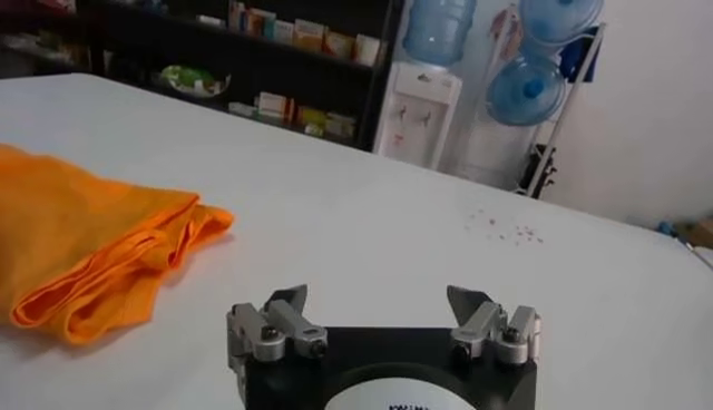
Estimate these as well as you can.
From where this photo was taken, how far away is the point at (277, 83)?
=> Maybe 76.1 inches.
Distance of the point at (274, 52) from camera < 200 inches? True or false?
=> True.
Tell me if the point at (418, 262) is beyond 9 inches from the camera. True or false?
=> True.
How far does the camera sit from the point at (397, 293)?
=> I'd say 14.0 inches.
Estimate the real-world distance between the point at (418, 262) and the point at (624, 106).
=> I'd say 70.0 inches.
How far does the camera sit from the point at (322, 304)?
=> Looks like 12.7 inches.
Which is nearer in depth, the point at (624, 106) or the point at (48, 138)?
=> The point at (48, 138), by the look of it.
